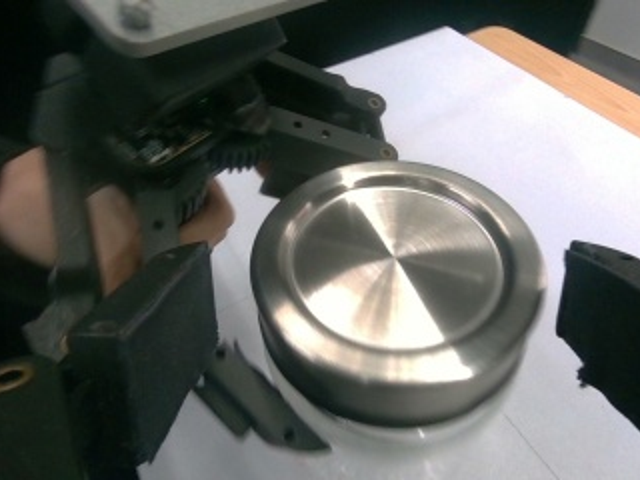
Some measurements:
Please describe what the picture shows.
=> The picture shows a round, brushed-metal lid on a container standing on a pale surface, with black gripper parts around it and part of a person's hand at the left.
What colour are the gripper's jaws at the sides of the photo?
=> The gripper's jaws are black.
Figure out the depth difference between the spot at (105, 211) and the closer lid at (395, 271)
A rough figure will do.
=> 25 millimetres.
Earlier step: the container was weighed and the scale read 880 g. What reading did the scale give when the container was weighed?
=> 880 g
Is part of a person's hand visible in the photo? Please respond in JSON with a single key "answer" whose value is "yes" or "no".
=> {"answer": "yes"}
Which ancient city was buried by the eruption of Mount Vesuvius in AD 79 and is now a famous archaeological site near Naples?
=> Pompeii
